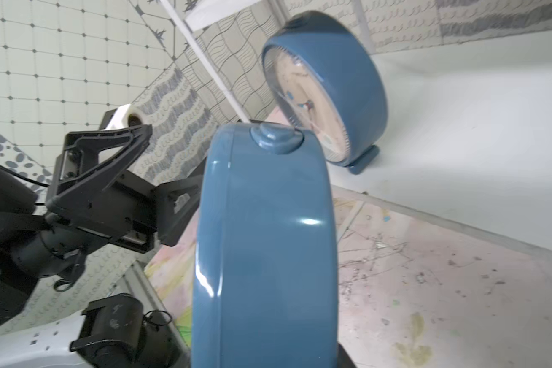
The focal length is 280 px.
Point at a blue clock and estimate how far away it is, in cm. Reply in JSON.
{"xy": [321, 75], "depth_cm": 19.5}
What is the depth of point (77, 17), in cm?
54.6
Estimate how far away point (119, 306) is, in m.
0.415
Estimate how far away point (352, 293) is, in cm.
37.1
